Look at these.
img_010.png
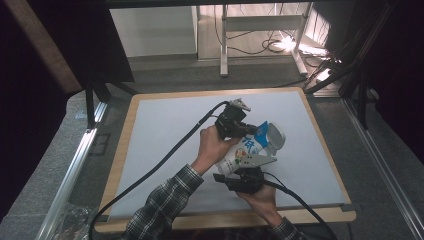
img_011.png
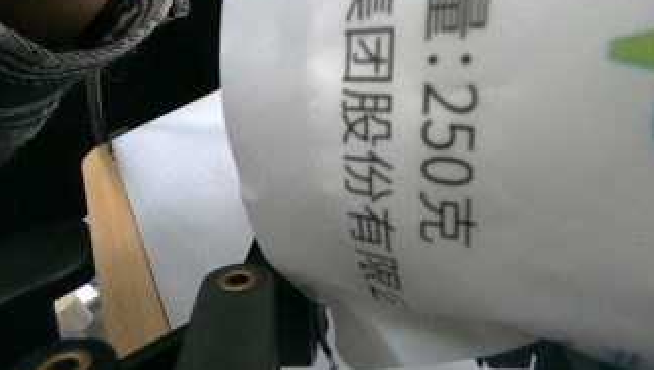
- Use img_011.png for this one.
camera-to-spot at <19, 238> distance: 38.0 cm.
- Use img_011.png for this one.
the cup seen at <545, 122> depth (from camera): 4.6 cm.
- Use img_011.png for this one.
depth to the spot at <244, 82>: 6.6 cm.
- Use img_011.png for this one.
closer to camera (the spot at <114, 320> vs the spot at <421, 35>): The spot at <421, 35>.
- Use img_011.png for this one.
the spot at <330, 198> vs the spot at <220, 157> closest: The spot at <330, 198>.
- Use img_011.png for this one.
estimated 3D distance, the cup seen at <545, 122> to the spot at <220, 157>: 30.2 cm.
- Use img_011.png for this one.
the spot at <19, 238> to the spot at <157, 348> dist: 38.5 cm.
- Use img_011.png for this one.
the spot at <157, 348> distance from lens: 7.2 cm.
